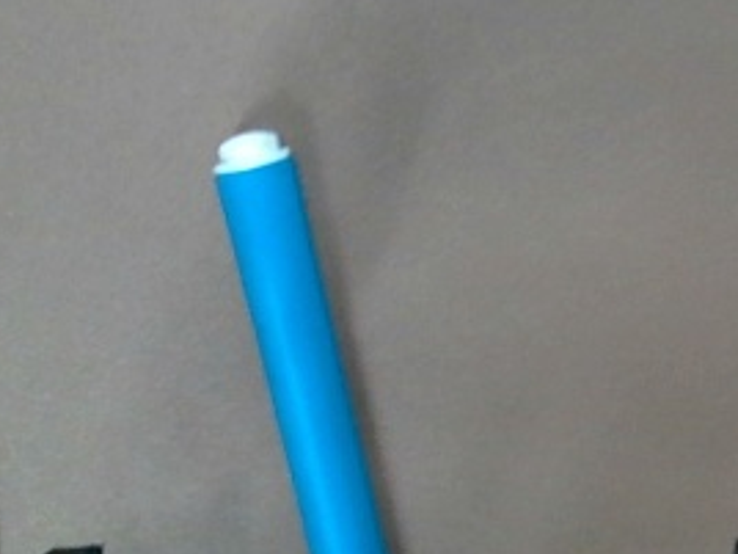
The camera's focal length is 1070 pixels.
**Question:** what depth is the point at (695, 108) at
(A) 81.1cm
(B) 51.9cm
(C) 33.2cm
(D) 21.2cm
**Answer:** (D)

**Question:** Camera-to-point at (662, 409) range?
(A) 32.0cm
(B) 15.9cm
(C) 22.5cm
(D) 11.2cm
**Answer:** (C)

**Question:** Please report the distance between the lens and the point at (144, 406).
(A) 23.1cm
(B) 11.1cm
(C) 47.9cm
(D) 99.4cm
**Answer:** (A)

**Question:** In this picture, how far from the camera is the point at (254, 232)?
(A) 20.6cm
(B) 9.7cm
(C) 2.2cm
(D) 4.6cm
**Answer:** (A)

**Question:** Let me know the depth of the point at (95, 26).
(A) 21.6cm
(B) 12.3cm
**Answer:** (A)

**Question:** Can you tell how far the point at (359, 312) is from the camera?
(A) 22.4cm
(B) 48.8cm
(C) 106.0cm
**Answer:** (A)

